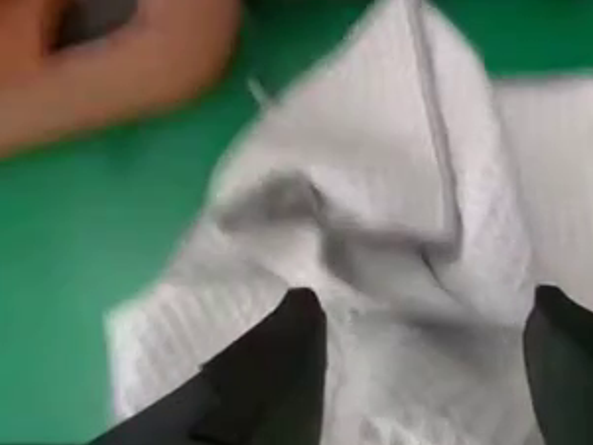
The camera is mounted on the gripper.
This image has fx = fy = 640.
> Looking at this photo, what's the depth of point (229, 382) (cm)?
7.2cm
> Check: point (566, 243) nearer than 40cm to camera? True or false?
true
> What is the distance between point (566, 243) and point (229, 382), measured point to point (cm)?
23.7cm
